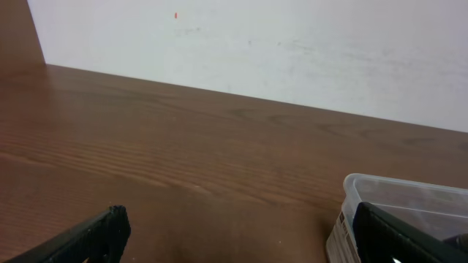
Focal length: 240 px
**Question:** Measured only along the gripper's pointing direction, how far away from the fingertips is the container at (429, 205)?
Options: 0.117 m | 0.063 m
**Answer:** 0.117 m

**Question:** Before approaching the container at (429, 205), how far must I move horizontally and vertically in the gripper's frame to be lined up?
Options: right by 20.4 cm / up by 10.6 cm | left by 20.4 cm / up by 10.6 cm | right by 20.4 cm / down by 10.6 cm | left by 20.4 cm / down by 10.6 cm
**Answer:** right by 20.4 cm / down by 10.6 cm

